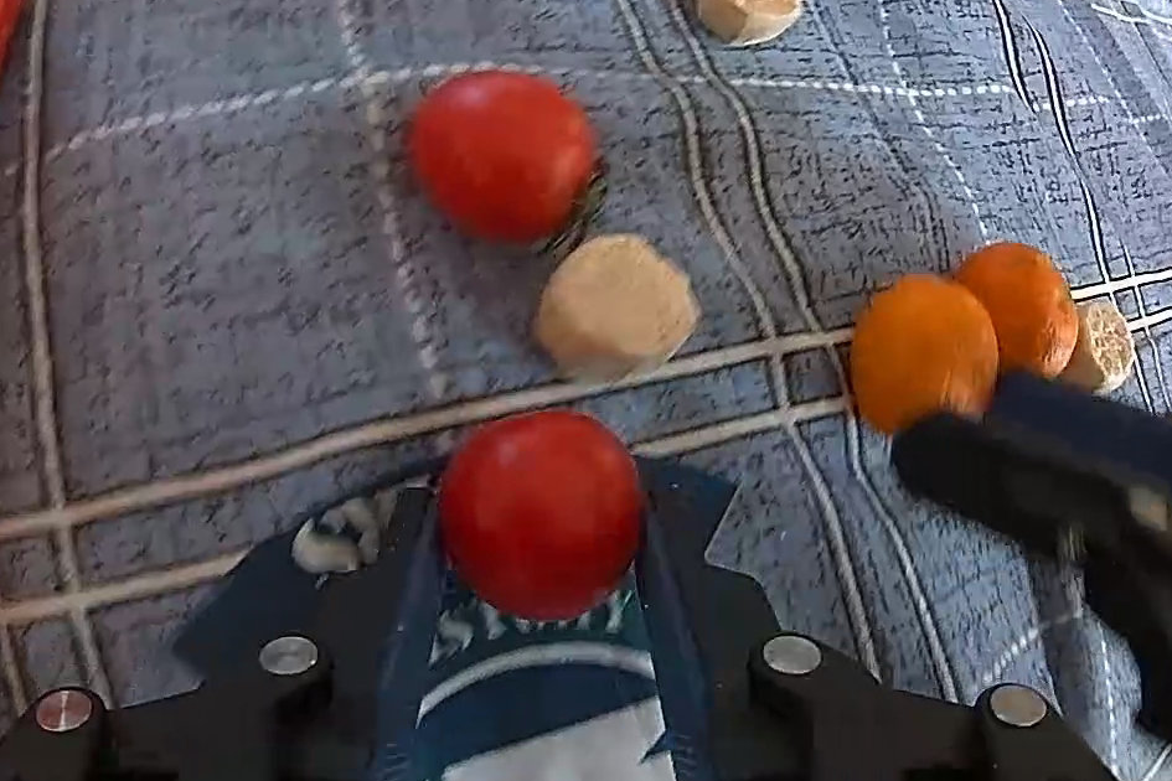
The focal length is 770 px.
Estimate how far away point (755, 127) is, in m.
0.17
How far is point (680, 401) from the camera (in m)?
0.15
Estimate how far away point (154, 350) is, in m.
0.12
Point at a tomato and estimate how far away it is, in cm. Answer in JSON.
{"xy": [537, 497], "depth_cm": 10.6}
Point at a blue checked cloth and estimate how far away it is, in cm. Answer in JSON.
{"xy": [206, 313], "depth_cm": 12.7}
